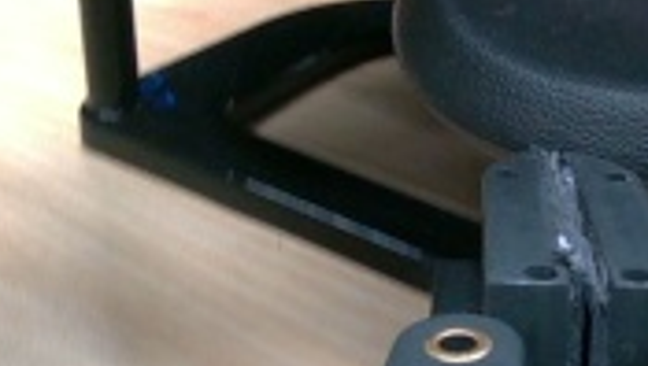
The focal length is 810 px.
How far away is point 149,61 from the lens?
1.179 ft

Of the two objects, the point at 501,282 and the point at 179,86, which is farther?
the point at 179,86

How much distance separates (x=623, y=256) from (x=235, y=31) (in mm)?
298

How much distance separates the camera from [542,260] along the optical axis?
0.08 metres

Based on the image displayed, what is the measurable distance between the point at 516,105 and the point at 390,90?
0.693ft

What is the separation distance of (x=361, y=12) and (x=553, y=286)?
0.32m

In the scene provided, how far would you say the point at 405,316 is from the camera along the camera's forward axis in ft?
0.76

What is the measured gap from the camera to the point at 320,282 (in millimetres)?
244

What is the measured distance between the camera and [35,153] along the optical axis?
0.30 meters

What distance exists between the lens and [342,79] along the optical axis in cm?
35.6

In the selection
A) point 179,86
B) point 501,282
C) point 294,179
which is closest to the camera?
point 501,282

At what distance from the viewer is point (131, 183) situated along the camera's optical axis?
11.14 inches

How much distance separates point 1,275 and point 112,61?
81 millimetres

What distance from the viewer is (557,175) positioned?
0.10 meters

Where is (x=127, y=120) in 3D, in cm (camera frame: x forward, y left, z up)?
(29.4, 6.5, 2.1)

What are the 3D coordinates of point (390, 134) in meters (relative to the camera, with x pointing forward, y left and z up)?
(0.320, -0.027, 0.019)

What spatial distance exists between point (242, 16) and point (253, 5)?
0.051 feet

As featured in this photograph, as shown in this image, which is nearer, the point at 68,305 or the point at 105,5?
the point at 68,305

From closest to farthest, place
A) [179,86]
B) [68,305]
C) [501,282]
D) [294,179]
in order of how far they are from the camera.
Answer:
[501,282] < [68,305] < [294,179] < [179,86]

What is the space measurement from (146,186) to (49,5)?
15.9cm

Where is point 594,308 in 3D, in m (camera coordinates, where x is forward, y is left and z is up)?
(0.077, -0.027, -0.013)

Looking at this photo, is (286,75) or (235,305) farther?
(286,75)

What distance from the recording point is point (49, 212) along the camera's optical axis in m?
0.27
